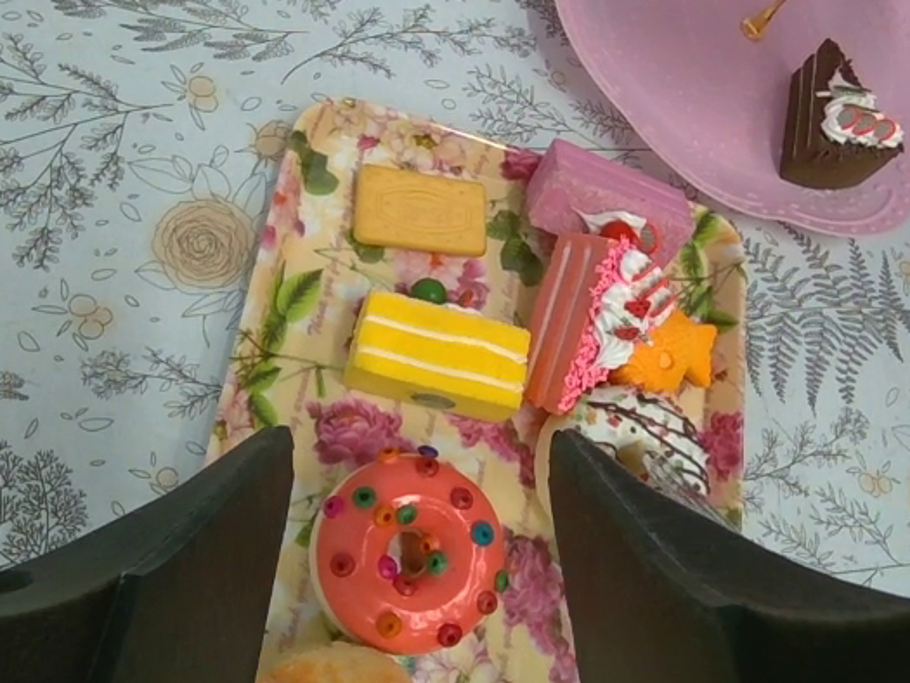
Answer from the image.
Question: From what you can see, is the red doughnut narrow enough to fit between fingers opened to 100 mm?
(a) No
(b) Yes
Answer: b

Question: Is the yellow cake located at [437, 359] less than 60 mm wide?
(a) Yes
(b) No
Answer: a

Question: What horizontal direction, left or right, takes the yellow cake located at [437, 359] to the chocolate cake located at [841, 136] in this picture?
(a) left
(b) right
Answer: b

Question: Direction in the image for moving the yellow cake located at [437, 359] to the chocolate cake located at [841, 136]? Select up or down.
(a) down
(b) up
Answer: b

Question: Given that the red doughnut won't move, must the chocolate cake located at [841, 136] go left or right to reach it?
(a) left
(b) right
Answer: a

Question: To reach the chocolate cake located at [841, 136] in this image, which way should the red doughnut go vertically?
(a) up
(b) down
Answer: a

